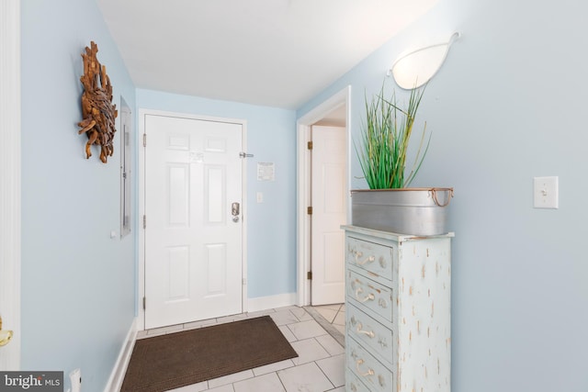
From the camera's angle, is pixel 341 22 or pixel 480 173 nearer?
pixel 480 173

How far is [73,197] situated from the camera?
3.39 ft

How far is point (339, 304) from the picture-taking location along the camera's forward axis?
2.94 meters

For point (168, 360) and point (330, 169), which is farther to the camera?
point (330, 169)

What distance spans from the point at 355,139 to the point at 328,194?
1.03 m

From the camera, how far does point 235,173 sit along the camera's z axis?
2680mm

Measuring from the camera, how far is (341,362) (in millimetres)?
1891

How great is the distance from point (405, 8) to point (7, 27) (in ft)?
5.27

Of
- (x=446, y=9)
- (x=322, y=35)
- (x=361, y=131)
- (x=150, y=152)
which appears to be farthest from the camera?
(x=150, y=152)

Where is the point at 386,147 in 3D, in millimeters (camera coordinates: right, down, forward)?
(460, -243, 1264)

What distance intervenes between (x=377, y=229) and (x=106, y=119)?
1.45 metres

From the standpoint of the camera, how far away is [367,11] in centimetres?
138

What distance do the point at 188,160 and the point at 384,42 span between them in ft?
6.40

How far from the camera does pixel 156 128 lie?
241cm

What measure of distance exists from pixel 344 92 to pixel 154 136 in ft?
5.88

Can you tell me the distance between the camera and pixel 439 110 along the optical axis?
1.32 meters

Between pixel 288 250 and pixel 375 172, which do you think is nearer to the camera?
pixel 375 172

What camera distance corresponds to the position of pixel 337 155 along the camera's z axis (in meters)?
2.97

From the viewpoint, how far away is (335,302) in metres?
2.93

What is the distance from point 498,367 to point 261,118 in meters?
2.65

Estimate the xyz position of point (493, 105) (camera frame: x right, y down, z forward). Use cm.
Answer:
(85, -39, 108)

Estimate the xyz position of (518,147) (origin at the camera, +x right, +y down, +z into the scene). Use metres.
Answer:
(0.89, -0.19, 1.00)

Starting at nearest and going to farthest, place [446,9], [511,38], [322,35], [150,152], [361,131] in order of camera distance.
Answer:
[511,38], [446,9], [322,35], [361,131], [150,152]
